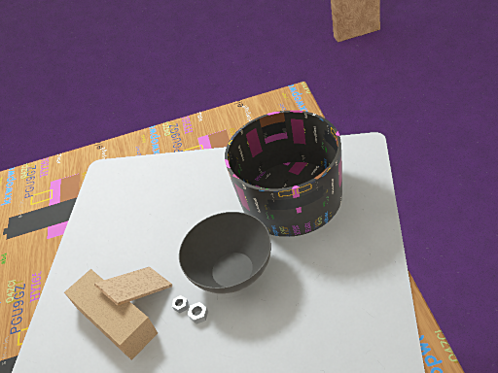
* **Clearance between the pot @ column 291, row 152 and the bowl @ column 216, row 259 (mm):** 9
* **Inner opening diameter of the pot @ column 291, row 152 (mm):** 132
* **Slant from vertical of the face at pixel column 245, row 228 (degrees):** 31
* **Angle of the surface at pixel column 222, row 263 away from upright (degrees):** 89
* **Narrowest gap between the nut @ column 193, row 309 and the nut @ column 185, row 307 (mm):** 7
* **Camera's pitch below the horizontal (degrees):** 45
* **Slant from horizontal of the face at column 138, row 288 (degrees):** 35
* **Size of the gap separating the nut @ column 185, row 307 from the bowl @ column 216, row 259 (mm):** 24
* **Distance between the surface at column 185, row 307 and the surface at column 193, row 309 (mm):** 12
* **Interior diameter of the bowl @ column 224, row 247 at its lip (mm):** 104
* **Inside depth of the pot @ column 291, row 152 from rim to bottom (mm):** 86
